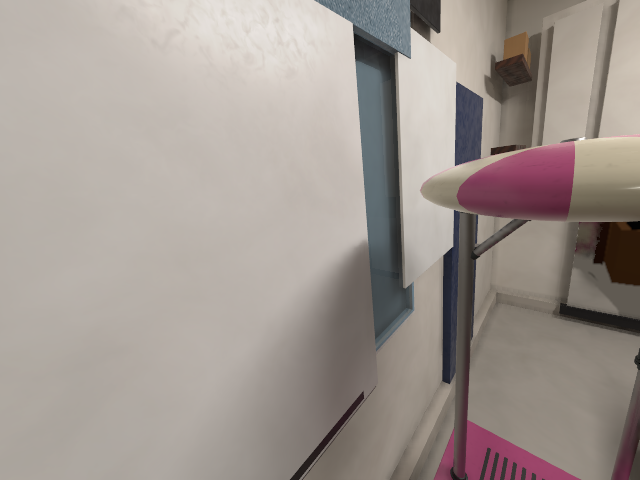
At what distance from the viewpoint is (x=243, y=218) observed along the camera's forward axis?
0.496 metres

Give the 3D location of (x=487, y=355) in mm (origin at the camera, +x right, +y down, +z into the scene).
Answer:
(1570, 1083, 2269)

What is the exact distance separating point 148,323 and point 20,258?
0.173 metres

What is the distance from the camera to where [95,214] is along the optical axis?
0.336 meters

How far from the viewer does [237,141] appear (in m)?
0.473

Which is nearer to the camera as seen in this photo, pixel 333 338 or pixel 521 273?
pixel 333 338

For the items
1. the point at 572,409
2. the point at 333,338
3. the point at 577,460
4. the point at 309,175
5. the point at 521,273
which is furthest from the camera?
the point at 521,273

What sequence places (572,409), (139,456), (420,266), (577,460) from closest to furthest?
1. (139,456)
2. (420,266)
3. (577,460)
4. (572,409)

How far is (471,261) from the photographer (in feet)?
2.276

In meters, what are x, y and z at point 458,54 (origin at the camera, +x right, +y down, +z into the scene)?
(0.873, -1.170, 1.527)

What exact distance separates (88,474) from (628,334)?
3.869 meters

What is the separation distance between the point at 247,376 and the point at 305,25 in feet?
2.670

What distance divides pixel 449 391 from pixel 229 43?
7.588ft

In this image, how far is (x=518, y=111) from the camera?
2.549 meters

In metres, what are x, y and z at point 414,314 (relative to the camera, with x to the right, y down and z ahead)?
(0.540, 0.426, 1.383)

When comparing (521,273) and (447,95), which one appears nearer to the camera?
(447,95)

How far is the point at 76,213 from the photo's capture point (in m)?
0.322

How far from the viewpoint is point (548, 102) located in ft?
7.136

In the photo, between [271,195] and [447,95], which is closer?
[271,195]

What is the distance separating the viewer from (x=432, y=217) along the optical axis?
50.02 inches

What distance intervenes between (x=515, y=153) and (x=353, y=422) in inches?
43.30

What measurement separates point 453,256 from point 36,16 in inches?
73.29

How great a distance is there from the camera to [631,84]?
6.087 feet
